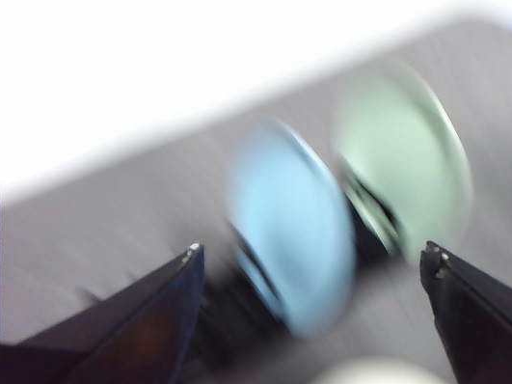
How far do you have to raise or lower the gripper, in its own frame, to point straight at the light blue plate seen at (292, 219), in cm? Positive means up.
-14.8
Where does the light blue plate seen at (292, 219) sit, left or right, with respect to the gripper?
left
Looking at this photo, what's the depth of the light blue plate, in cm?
48.0
